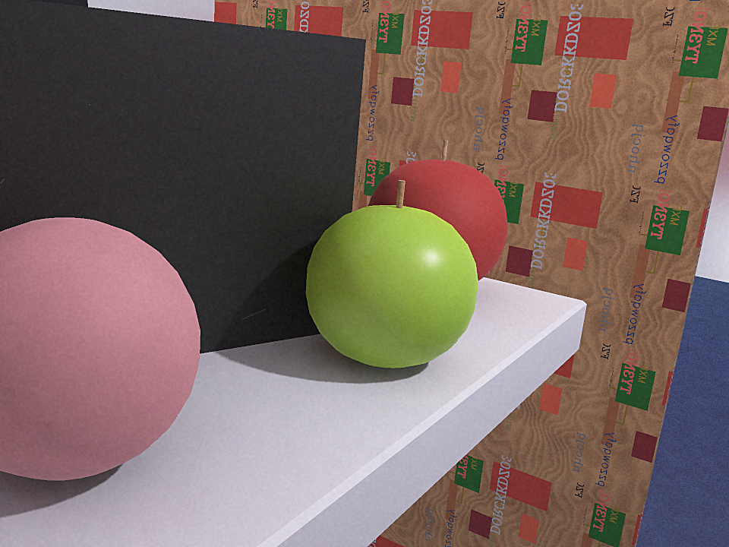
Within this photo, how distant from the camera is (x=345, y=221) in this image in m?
0.265

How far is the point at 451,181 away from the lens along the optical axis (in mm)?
347

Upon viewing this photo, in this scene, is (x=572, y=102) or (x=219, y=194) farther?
(x=572, y=102)

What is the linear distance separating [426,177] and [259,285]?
11.0cm

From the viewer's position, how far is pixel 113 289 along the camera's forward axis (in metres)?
0.167

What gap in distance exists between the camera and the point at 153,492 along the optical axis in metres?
0.187

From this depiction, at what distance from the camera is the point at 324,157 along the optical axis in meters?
0.285

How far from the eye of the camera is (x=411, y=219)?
260mm

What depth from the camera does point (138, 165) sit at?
0.797ft

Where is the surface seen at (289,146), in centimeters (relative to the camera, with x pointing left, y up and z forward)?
(2.8, 4.8, 27.4)

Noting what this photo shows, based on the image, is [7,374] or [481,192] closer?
[7,374]

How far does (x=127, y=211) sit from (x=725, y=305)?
4.112m

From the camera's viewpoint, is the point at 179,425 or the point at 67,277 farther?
the point at 179,425

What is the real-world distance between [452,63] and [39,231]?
2.171 ft

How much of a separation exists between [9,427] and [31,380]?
1.3 centimetres

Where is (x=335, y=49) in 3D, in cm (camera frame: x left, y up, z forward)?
(1.1, 8.5, 27.4)

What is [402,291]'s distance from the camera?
246 mm
